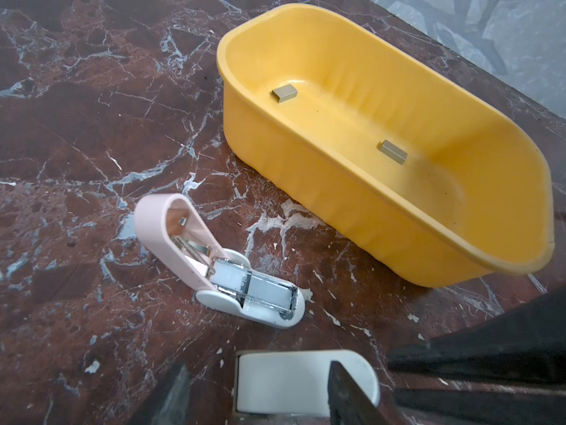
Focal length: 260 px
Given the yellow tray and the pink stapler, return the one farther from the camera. The yellow tray
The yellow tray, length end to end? 0.238 metres
